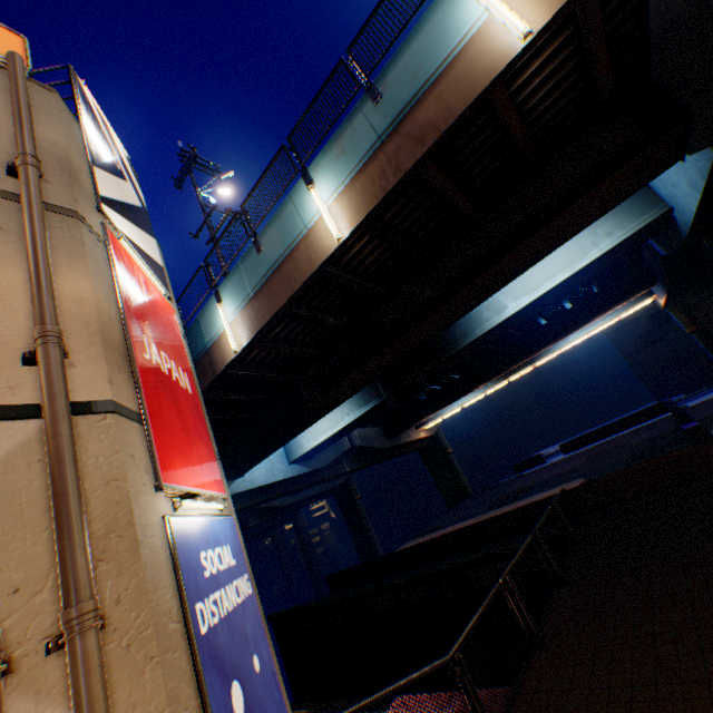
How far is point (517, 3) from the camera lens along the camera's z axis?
6348mm

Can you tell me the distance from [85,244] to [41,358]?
2.17 metres

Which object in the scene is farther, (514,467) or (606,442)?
(514,467)

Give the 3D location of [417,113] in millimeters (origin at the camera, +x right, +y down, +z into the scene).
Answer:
(1285, -5150, 7543)

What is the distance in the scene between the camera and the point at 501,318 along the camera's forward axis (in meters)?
14.9

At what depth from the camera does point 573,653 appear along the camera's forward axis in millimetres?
5977

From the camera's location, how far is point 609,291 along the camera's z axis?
21828mm

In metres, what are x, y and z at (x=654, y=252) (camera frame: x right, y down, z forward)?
(14.51, -5.07, 17.36)

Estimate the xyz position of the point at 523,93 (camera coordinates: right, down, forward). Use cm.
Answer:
(347, -549, 743)

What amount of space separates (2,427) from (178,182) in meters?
15.5

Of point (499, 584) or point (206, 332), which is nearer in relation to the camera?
point (499, 584)

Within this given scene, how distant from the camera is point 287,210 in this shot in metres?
9.98

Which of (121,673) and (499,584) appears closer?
(121,673)

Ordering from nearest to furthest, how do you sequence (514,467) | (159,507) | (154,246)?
1. (159,507)
2. (154,246)
3. (514,467)

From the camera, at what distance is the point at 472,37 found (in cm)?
684

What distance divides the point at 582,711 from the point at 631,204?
46.4ft

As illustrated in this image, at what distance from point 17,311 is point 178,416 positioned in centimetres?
247

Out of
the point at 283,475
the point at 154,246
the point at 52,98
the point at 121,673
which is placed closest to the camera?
the point at 121,673

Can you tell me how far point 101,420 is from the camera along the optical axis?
379cm

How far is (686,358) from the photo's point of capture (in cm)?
3841

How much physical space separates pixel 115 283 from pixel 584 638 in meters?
9.68

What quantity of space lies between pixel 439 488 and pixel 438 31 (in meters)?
38.9

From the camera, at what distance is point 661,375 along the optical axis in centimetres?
3966
